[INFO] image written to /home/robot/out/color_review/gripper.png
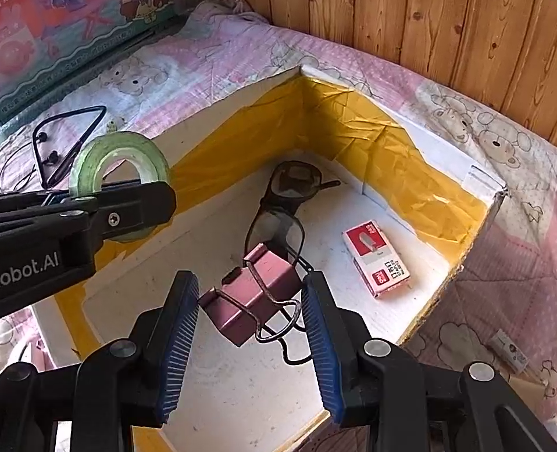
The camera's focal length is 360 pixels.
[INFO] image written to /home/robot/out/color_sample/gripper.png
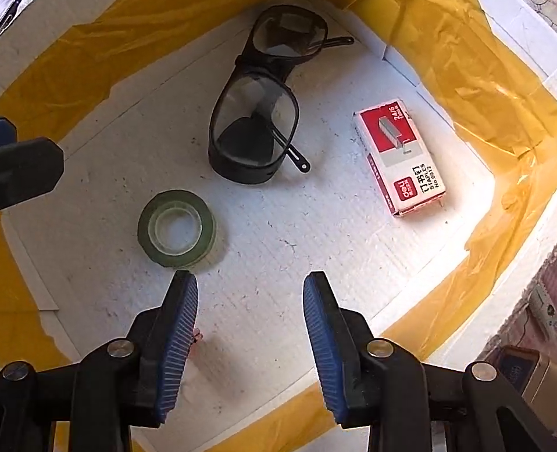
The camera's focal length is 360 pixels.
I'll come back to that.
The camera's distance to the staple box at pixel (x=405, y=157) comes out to 211mm.
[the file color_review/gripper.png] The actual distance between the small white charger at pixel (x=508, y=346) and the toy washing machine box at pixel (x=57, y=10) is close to 838mm.
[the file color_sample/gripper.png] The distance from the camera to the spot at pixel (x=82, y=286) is 211mm.
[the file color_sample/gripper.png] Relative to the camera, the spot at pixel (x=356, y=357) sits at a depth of 82mm.
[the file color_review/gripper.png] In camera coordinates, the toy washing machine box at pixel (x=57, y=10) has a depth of 487mm.
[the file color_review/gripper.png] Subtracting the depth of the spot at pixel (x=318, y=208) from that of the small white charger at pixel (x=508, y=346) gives -105mm.
